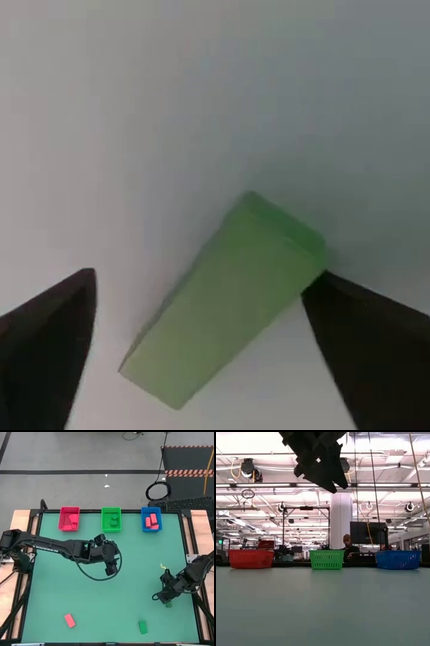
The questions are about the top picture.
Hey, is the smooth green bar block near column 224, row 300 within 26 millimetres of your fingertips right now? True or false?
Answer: True.
